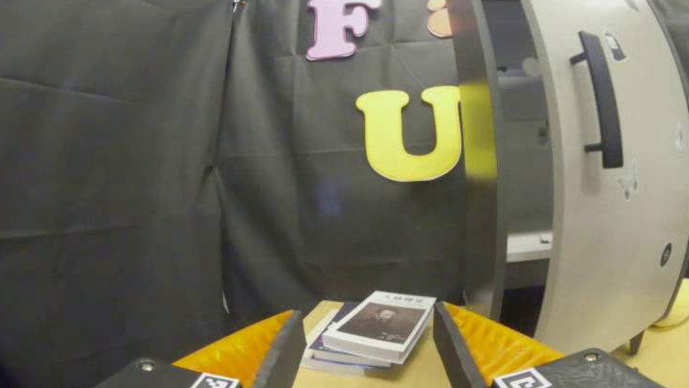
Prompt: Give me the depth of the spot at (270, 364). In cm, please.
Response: Approx. 9.3 centimeters

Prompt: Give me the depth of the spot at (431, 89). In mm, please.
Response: Approx. 361 millimeters

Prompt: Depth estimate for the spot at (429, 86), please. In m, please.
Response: Approx. 0.367 meters

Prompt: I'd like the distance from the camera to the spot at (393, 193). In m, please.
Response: Approx. 0.385 meters

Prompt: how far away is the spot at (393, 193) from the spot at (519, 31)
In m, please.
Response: Approx. 0.272 meters

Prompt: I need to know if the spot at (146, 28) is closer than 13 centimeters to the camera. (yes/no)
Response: No

